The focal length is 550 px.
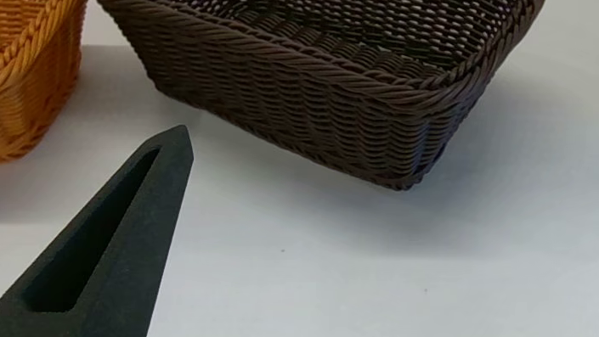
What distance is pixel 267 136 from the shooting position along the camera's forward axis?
15.07 inches

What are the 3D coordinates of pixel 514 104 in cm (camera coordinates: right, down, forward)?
(16.3, -4.8, 40.0)

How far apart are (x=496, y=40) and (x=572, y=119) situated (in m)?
0.123

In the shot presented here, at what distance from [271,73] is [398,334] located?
0.532ft

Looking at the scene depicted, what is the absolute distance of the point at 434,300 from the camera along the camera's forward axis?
28.4 centimetres

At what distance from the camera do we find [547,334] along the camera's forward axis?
264 millimetres

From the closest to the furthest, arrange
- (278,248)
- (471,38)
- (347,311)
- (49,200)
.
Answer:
(347,311) < (278,248) < (49,200) < (471,38)

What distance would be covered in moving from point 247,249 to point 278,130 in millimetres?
88

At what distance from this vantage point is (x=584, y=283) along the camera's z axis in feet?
0.930

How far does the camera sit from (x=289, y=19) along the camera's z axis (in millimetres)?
501

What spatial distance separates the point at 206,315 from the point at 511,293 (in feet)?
0.525

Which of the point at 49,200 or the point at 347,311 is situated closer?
the point at 347,311

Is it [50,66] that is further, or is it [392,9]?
[392,9]

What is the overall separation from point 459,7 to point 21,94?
0.310 m

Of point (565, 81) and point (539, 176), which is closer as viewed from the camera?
point (539, 176)

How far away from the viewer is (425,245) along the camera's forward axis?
31.1 cm

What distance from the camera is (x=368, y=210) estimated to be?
334 millimetres

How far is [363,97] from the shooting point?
291 mm

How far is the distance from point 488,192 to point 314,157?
114 mm

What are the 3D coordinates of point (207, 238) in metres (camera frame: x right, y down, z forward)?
(-0.052, 0.041, 0.328)

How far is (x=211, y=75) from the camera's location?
369mm

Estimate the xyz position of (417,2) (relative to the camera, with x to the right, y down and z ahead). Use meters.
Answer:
(0.095, -0.132, 0.427)

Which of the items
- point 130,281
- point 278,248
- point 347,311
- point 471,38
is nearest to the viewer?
point 130,281
